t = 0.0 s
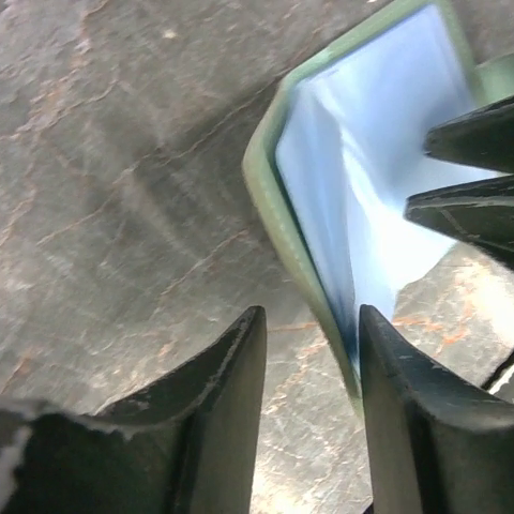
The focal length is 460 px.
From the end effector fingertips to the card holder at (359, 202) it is 56 millimetres.
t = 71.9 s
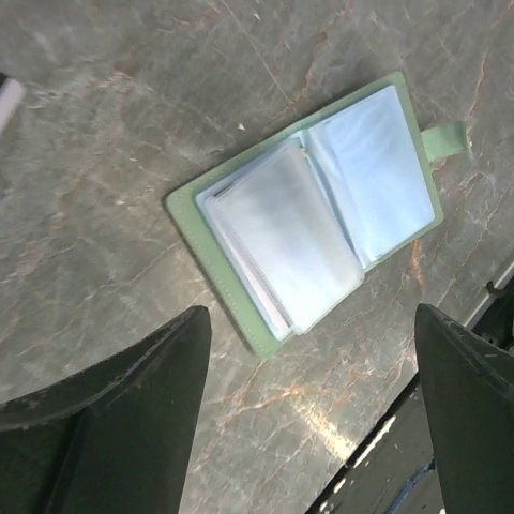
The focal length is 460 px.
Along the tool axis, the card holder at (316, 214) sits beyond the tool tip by 103 millimetres.
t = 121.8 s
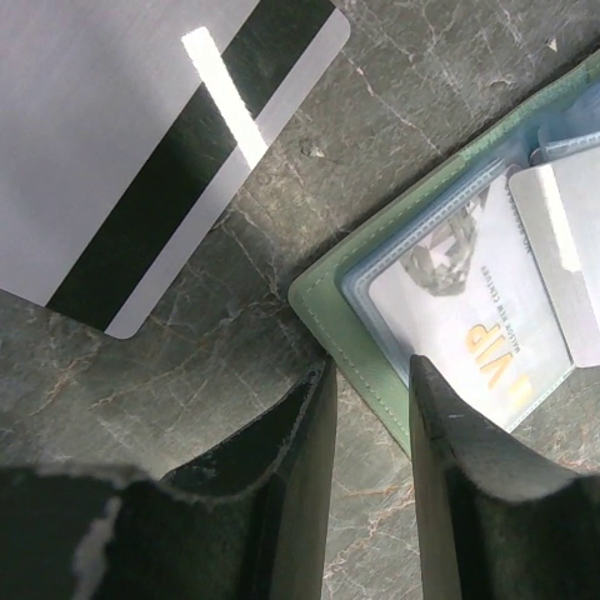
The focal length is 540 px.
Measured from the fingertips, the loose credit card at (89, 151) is 85 millimetres away.
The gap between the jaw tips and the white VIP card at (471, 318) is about 33 millimetres.
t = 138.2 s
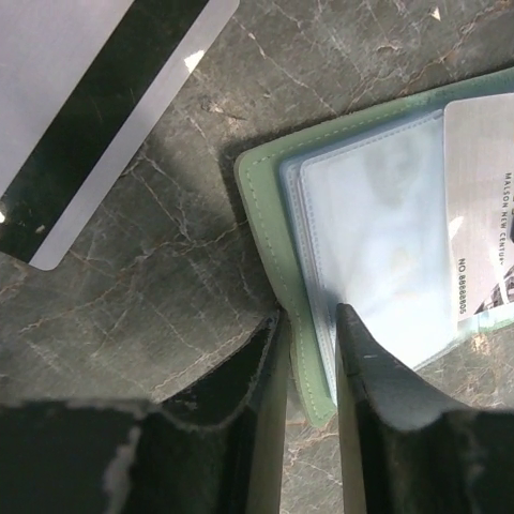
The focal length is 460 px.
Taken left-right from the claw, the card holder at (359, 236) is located 16 millimetres to the right.
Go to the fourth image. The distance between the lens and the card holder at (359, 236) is 149 millimetres.
